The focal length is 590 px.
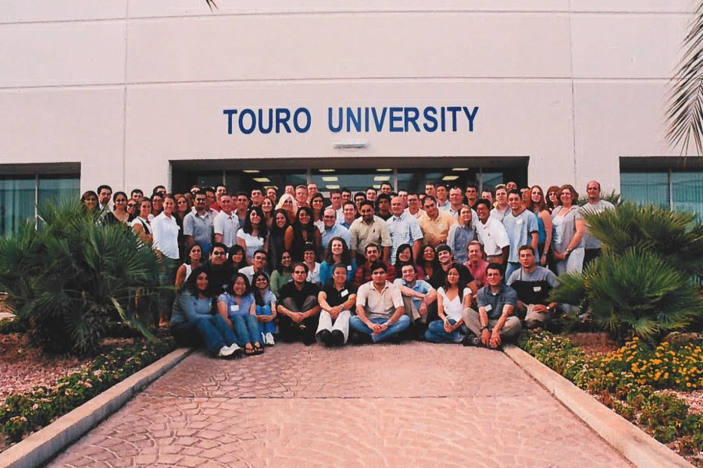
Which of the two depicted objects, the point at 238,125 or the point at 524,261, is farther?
the point at 238,125

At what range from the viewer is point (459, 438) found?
4441 millimetres

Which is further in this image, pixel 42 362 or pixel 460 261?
pixel 460 261

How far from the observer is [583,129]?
1241 centimetres

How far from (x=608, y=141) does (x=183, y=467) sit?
11219 mm

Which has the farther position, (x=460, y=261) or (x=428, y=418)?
(x=460, y=261)

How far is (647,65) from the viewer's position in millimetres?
12547

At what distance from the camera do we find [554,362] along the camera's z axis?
631 centimetres

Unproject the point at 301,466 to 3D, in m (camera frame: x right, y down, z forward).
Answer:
(-0.33, 1.56, 3.96)

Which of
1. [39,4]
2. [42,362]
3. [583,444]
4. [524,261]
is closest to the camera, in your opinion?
[583,444]

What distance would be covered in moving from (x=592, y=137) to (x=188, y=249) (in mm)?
8580

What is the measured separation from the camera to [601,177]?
12336 mm

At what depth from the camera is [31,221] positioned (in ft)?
22.1

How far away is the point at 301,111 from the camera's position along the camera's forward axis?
40.8ft

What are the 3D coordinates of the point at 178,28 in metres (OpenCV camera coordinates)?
(-3.72, -4.43, 12.70)

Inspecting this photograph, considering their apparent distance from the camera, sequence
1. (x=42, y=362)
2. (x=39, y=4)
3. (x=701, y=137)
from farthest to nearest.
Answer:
(x=39, y=4) > (x=701, y=137) > (x=42, y=362)

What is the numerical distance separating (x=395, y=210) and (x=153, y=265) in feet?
12.0

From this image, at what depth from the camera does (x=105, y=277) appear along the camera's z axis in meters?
6.45

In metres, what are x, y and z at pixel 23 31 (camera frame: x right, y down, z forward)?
(-7.28, -4.50, 13.10)

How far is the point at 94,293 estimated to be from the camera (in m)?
6.57

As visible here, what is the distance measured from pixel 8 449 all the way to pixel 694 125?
18.5 ft

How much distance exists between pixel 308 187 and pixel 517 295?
396 cm

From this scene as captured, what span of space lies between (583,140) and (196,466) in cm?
1089
